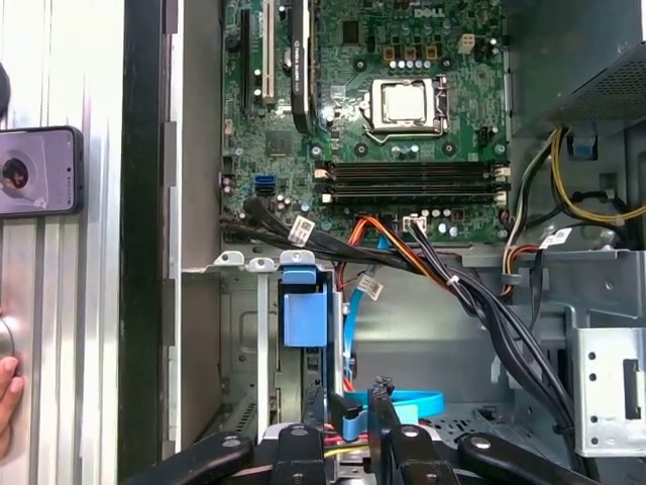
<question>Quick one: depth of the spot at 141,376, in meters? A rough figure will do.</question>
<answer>Maybe 0.18 meters.</answer>
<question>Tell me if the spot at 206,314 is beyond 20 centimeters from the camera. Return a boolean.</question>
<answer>True</answer>
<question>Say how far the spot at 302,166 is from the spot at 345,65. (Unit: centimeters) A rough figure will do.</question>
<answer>approx 10 centimeters</answer>
